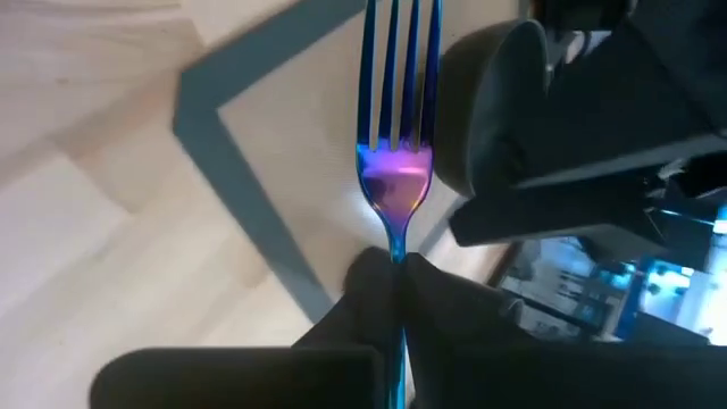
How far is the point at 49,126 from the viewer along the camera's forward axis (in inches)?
5.83

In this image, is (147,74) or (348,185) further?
(348,185)

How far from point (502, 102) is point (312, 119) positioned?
0.679 feet

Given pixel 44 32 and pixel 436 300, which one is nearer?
pixel 436 300

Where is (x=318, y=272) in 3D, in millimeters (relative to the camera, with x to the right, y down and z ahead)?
(-34, 53, 299)

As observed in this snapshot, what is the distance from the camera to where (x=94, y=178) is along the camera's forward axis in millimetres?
165

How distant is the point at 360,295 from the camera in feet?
0.25

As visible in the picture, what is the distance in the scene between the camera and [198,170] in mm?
199

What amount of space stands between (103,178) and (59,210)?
0.071 feet

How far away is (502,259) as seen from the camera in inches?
25.85

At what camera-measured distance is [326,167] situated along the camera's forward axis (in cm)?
27.1

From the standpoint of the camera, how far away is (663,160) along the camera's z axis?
124mm

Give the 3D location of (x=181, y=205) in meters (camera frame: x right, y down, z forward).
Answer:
(-0.097, -0.001, 0.198)

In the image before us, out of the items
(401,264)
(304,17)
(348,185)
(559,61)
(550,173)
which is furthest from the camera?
(559,61)

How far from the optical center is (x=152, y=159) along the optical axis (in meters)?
0.18

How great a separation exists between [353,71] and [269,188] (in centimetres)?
10.3

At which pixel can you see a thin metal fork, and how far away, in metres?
(395,170), 0.107 metres

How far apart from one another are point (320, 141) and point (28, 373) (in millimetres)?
197
